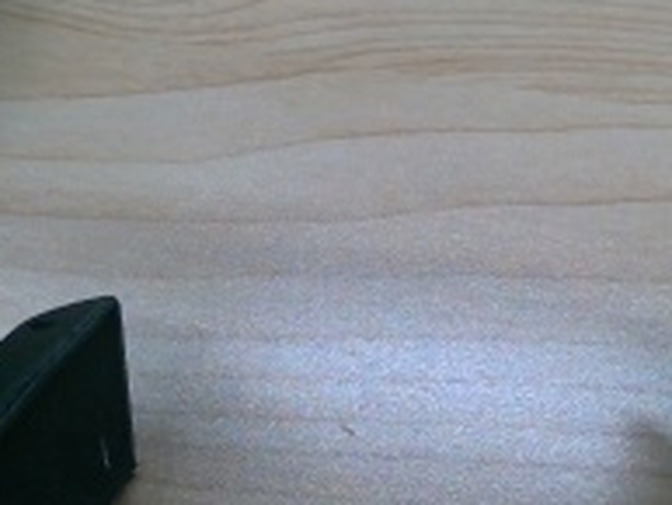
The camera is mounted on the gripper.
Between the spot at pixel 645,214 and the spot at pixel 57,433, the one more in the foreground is the spot at pixel 57,433.
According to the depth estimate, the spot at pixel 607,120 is 13 centimeters from the camera.
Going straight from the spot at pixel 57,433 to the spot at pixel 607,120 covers 11 centimeters.
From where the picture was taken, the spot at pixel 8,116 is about 13 centimeters away.
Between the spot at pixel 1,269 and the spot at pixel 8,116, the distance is 3 centimeters.
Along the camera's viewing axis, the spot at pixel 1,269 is 12 centimeters out.
